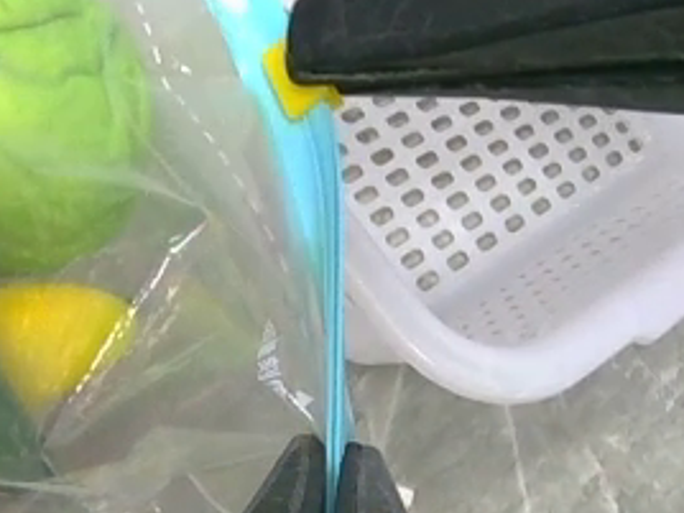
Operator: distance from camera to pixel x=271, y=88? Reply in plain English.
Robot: The camera is separated from pixel x=271, y=88 by 0.175 m.
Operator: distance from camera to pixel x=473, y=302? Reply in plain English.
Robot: The camera is separated from pixel x=473, y=302 by 0.349 m.
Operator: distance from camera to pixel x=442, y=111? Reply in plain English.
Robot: The camera is separated from pixel x=442, y=111 by 0.391 m.
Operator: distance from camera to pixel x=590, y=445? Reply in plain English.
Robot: The camera is separated from pixel x=590, y=445 by 0.361 m.
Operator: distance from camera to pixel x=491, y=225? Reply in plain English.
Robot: The camera is separated from pixel x=491, y=225 by 0.377 m.
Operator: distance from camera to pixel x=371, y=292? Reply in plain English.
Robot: The camera is separated from pixel x=371, y=292 by 0.231 m.
